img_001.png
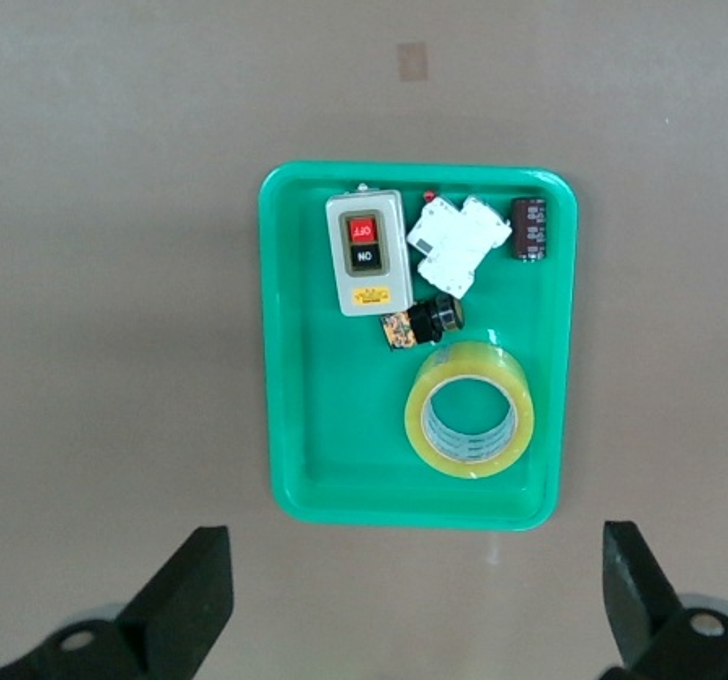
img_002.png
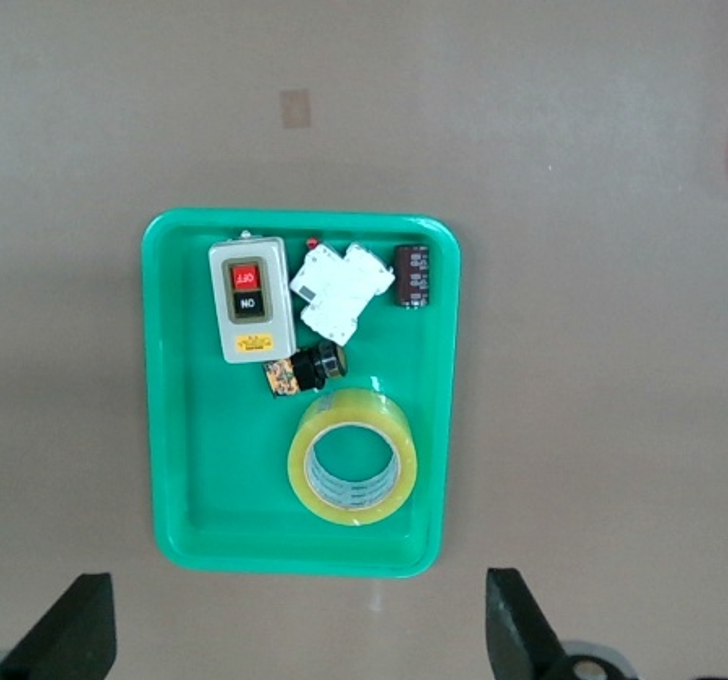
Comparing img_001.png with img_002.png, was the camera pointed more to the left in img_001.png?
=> Yes
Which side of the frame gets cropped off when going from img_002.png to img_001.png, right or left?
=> Right
